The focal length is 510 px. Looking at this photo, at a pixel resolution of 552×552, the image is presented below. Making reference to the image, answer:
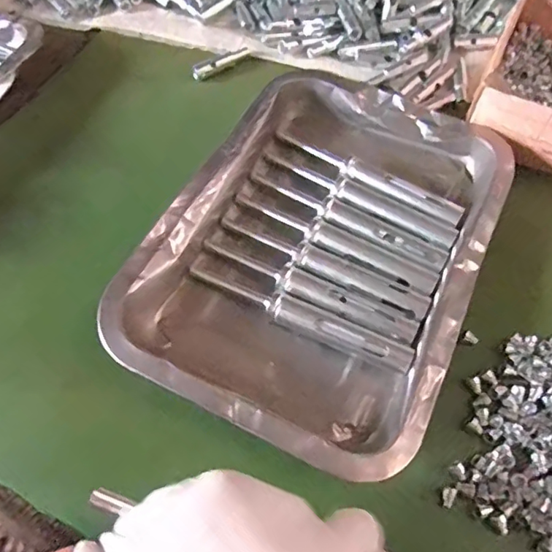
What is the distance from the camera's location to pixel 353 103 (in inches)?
14.86

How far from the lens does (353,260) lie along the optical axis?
1.065ft

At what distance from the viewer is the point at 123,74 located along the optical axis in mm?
442

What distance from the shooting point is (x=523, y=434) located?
27.6 cm

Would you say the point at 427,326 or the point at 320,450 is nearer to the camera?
the point at 320,450

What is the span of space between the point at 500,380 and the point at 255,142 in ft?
0.719

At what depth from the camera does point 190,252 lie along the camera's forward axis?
327 mm

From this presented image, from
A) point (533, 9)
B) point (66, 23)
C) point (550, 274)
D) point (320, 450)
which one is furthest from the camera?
point (66, 23)

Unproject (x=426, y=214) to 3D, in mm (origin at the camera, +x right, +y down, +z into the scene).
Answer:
(99, -41, 339)

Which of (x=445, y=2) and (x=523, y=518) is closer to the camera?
(x=523, y=518)

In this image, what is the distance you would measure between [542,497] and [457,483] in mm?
41

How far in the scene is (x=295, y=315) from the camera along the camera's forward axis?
302 mm

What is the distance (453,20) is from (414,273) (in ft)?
0.840

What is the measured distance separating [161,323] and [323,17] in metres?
0.304

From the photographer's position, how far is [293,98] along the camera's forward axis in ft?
1.229

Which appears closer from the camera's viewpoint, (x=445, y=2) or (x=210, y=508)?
(x=210, y=508)

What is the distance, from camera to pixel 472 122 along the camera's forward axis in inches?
14.23

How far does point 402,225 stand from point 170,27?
0.951 feet

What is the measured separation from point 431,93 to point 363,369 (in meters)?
0.235

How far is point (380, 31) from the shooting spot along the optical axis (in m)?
0.444

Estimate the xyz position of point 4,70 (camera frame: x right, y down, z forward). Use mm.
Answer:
(-213, -161, 401)

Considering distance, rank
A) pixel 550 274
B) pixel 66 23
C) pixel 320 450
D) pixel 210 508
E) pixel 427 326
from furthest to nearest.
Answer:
1. pixel 66 23
2. pixel 550 274
3. pixel 427 326
4. pixel 320 450
5. pixel 210 508

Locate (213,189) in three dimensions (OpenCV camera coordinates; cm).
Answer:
(-4.1, -5.7, 33.7)
